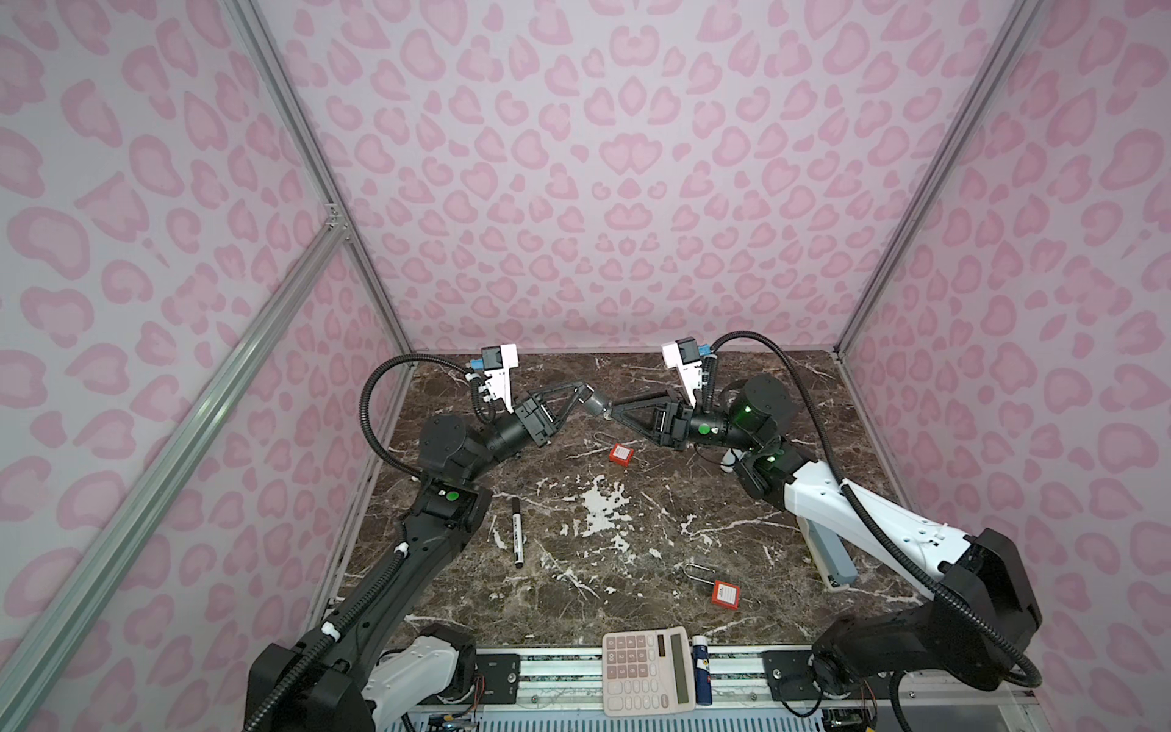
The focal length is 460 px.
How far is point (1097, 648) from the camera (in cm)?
64.2
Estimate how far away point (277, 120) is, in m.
0.788
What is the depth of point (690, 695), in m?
0.697
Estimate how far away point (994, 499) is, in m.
0.815
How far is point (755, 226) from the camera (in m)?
1.002
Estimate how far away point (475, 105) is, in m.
0.823
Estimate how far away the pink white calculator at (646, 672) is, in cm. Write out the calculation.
True size: about 14.7 cm
Edges: (601, 676), (692, 668)
Apparent size = sqrt((692 - 601)^2 + (676 - 668)^2) = 91 px
Depth = focal length * true size / apparent size = 460 * 14.7 / 91 = 74.3 cm
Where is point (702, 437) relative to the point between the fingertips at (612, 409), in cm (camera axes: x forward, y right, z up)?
-1.9, 12.2, -3.8
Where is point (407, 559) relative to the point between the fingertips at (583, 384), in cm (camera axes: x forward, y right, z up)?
-14.6, -18.6, -19.2
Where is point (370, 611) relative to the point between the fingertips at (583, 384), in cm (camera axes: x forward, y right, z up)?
-19.6, -20.0, -22.4
